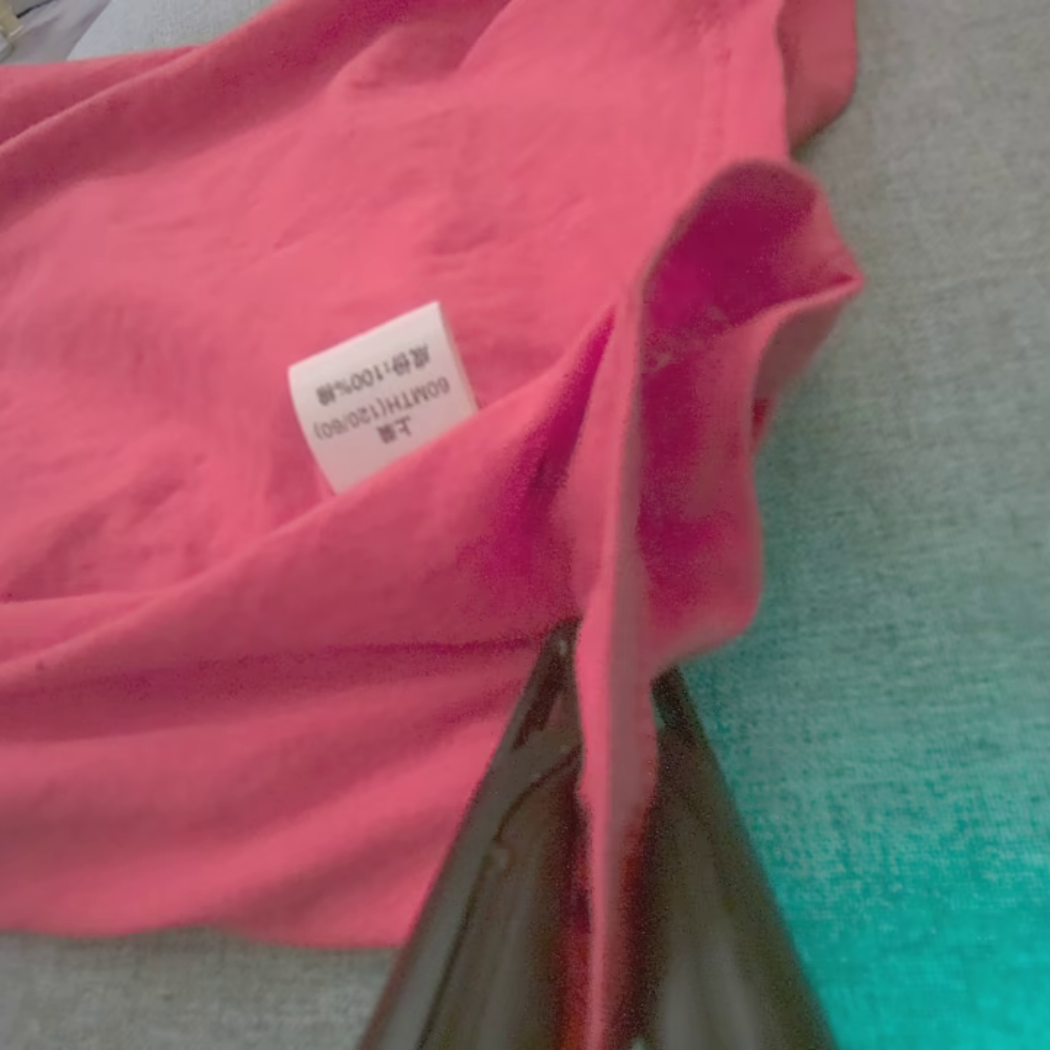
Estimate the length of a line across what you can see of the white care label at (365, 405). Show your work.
Actual span ~ 2.5 cm
Edges: (304, 434), (460, 363)
Span in the image = sqrt((460 - 304)**2 + (434 - 363)**2) = 171 px
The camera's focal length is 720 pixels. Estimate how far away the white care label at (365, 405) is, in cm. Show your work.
Distance = focal length * actual span / span in the image = 720 * 2.5 / 171 = 10.5 cm
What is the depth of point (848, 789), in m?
0.085
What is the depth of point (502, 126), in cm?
13.9
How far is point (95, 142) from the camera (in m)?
0.177
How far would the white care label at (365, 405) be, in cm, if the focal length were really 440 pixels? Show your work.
Distance = focal length * actual span / span in the image = 440 * 2.5 / 171 = 6.4 cm
